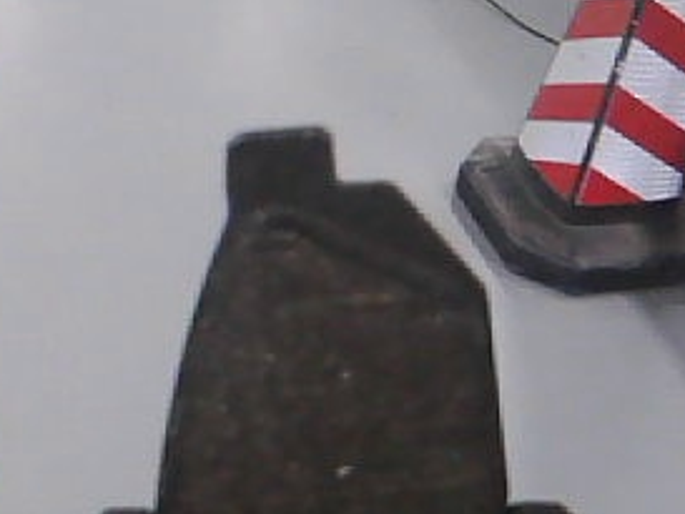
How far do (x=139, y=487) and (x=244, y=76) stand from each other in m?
1.033

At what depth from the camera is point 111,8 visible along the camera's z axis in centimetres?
242.2

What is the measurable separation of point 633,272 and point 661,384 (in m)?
0.211

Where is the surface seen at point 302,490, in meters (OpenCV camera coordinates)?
(-0.004, 0.024, 0.125)

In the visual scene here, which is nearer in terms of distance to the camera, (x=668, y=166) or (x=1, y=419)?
(x=1, y=419)

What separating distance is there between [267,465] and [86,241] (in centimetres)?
172.6

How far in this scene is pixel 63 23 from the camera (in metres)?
2.337

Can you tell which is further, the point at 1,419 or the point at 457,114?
the point at 457,114

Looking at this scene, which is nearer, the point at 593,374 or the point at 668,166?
the point at 593,374

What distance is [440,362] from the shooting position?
12.8cm

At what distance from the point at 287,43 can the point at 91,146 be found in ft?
1.792

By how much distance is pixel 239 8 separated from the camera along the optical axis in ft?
8.207

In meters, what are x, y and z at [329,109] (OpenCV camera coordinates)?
(-0.023, -0.265, 2.216)

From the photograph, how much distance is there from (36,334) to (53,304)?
0.227ft

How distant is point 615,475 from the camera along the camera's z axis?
1.580 metres

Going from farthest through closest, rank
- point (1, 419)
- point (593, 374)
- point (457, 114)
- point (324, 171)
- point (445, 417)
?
point (457, 114) > point (593, 374) > point (1, 419) > point (324, 171) > point (445, 417)

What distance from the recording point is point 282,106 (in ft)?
7.227

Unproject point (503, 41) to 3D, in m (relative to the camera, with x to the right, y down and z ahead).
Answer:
(0.330, -0.445, 2.556)

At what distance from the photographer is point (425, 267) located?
13.3 cm

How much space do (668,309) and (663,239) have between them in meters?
0.113

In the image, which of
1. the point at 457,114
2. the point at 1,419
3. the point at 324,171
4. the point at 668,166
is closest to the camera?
the point at 324,171

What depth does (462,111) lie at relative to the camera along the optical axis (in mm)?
2293

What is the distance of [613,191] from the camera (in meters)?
1.888
